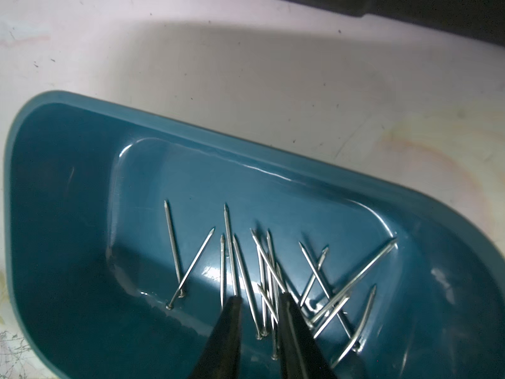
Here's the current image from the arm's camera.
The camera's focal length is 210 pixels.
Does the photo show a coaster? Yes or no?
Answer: no
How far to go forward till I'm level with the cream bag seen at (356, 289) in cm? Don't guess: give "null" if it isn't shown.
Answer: null
